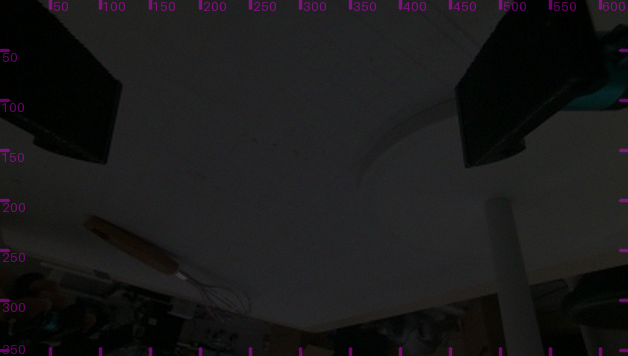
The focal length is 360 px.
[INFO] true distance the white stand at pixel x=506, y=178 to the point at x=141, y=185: 30 cm.
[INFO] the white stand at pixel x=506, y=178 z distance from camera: 23 cm.
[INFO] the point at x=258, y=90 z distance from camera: 21 cm.
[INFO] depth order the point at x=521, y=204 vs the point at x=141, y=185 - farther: The point at x=141, y=185.
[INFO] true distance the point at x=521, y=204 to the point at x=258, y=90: 20 cm.
